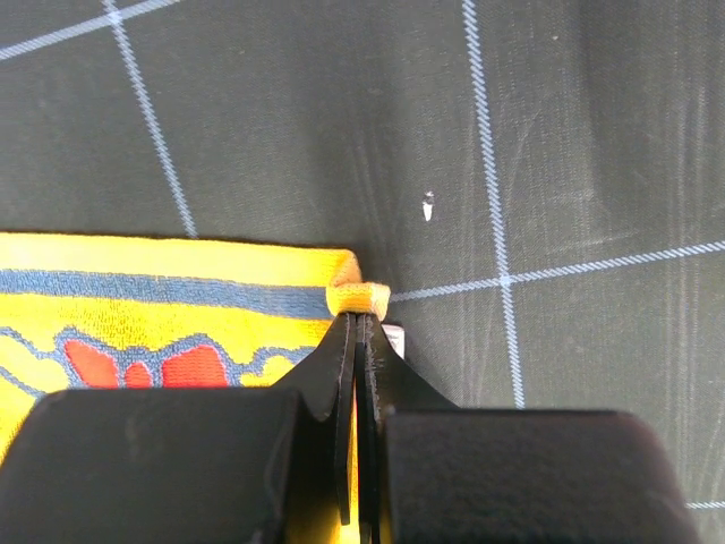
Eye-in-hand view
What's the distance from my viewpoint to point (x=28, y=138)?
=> 15cm
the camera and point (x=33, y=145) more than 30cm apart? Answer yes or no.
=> no
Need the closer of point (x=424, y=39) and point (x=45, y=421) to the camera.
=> point (x=45, y=421)
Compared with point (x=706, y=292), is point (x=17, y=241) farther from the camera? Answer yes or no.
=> yes
